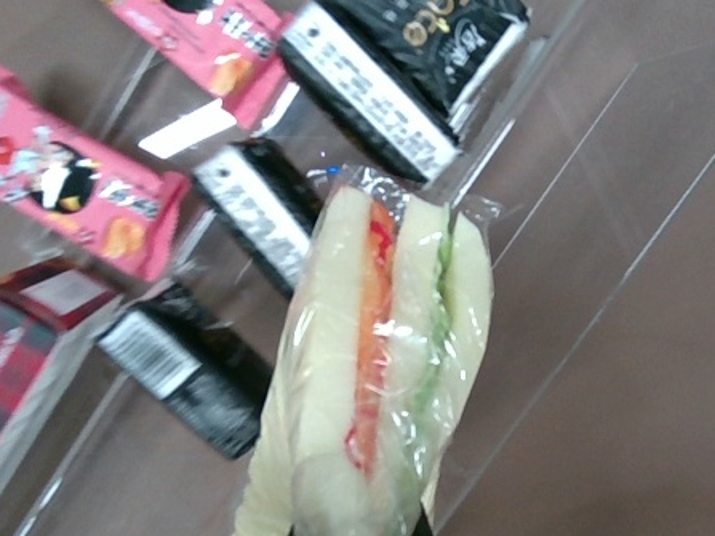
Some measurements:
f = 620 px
how far apart point (151, 359) and point (330, 5)
(Unit: inches) No need to be exact.

Around 6 inches.

how far apart point (66, 535) and point (80, 429)
(Unit: inches) No need to be exact.

Around 3 inches.

how far apart point (459, 325) and point (531, 304)
(Unit: inches) No need to be exact.

Around 10 inches.

Please tell me the depth of point (151, 359) as seen from the camera. (Unit: inches) No need to be exact.

Around 10 inches.

Does the camera see point (80, 429) at a greater distance than point (330, 5)? Write 1 for yes and 0 for no.

1

Which is at a greater distance from the camera, point (459, 325) or point (237, 322)?

Point (237, 322).

Depth reading at point (66, 535) in inches? No need to be exact.

Around 16 inches.

